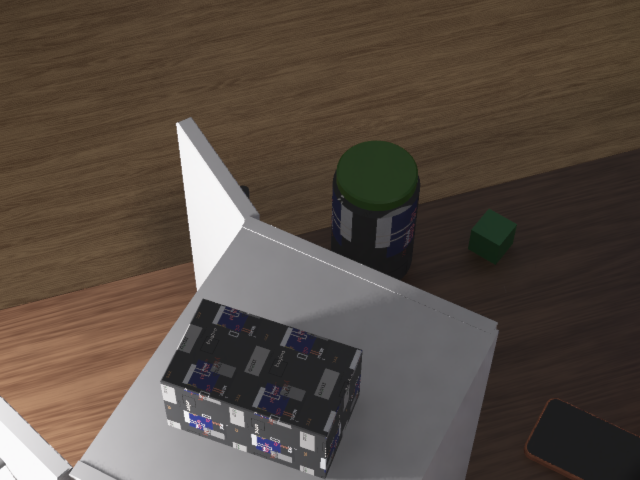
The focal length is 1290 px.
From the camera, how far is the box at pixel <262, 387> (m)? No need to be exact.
0.9
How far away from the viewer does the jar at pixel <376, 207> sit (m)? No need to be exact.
1.2
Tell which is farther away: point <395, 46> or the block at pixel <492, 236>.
point <395, 46>
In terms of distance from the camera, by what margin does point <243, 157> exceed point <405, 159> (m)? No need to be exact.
1.4
